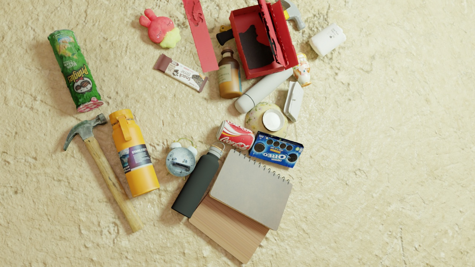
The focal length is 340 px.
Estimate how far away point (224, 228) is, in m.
0.978
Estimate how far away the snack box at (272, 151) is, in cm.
103.6
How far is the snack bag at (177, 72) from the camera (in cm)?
103.4
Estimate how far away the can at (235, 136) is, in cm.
101.5
